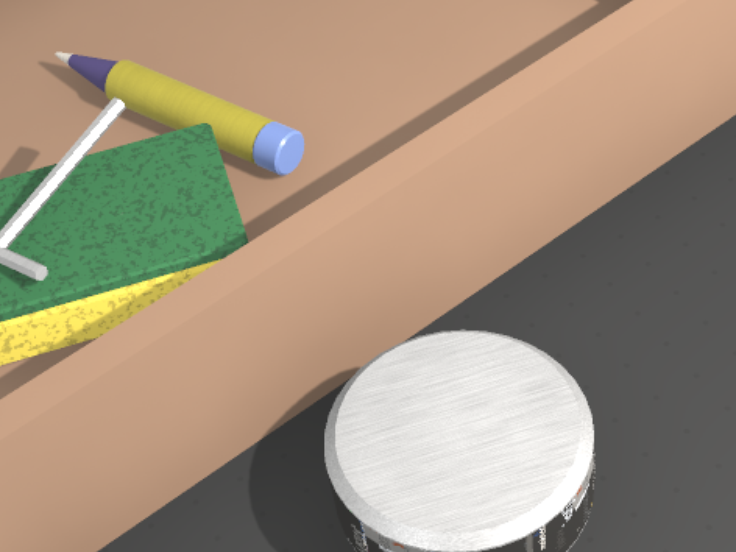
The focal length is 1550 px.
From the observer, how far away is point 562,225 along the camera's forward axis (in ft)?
1.899

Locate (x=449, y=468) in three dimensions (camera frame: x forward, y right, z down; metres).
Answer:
(0.476, 0.025, 0.059)

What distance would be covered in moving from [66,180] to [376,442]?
17.7 cm

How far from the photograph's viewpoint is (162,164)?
1.918ft

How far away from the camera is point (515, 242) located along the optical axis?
0.565m

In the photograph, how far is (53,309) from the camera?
1.810 feet

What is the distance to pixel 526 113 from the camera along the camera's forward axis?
20.65 inches

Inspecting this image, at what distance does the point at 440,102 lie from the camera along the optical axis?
63.3 cm

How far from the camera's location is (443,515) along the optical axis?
0.465m

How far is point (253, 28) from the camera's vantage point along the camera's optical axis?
67.7cm

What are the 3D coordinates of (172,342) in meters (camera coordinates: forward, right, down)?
(0.476, -0.060, 0.020)

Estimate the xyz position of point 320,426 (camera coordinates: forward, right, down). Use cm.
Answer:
(53.5, -1.6, 5.2)

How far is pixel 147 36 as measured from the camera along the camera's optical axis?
0.682 m
